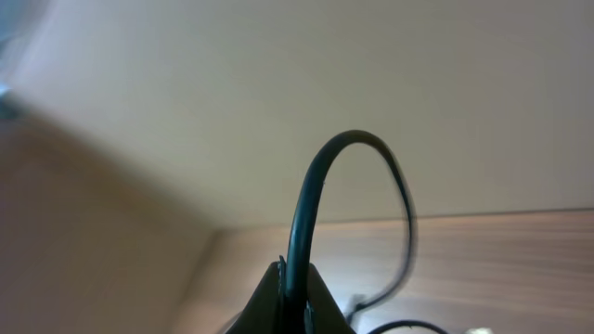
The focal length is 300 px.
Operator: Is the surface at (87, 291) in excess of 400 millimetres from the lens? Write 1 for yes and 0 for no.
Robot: 1
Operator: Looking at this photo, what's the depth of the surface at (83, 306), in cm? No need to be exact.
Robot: 84 centimetres
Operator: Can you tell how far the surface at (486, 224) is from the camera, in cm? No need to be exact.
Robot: 58 centimetres
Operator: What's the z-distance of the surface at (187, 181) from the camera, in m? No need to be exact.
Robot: 0.89 metres
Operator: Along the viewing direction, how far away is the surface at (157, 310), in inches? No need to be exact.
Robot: 39 inches
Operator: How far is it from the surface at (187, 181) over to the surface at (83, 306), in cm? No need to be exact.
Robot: 46 centimetres
